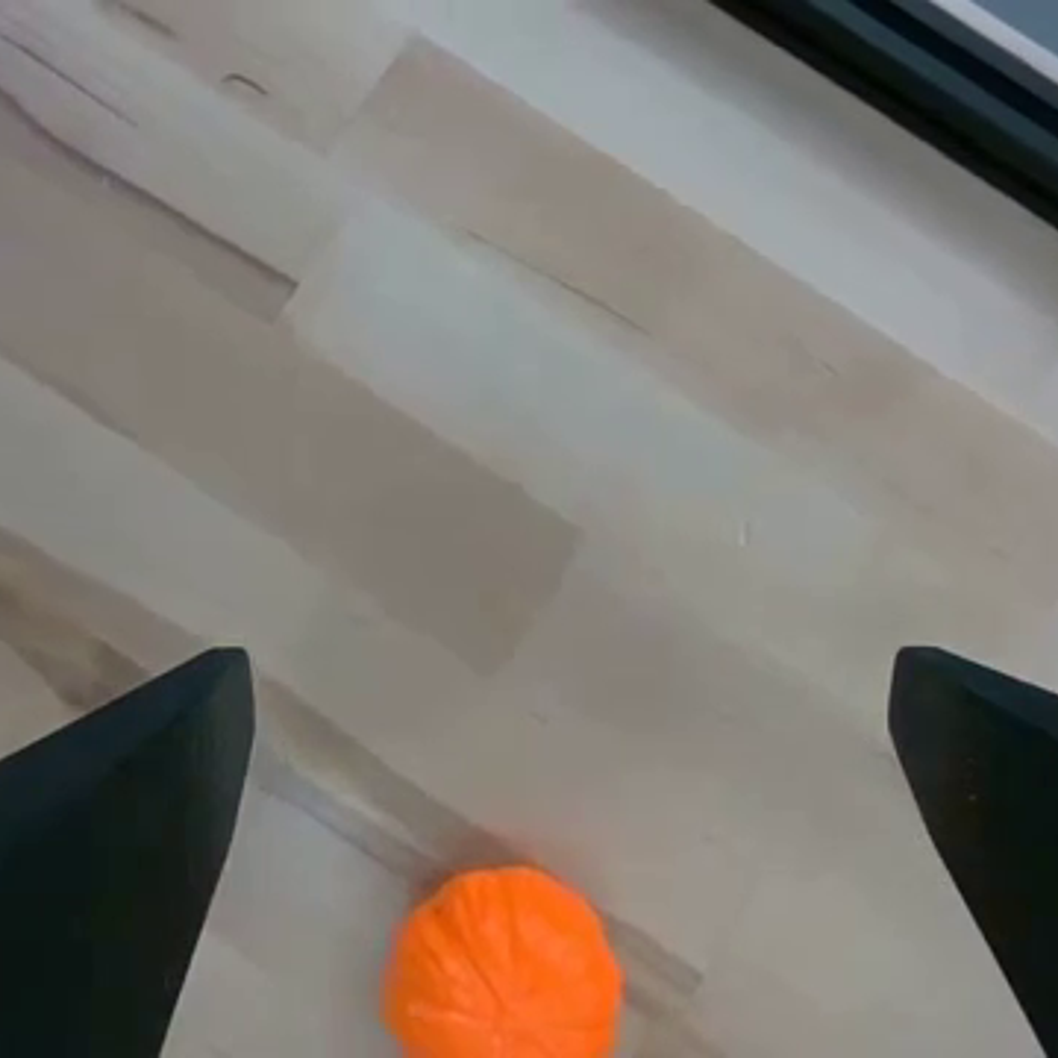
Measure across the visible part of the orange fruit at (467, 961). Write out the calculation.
True size ≈ 5.0 cm
Edges: (386, 961), (615, 961)
Size in the image = 615 - 386 = 229 px
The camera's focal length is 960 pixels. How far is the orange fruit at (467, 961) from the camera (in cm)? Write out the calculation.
Distance from the camera = focal length * true size / size in the image = 960 * 5.0 / 229 = 21.0 cm
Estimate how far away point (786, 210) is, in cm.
25.4
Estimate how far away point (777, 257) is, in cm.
25.2
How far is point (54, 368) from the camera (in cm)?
24.1
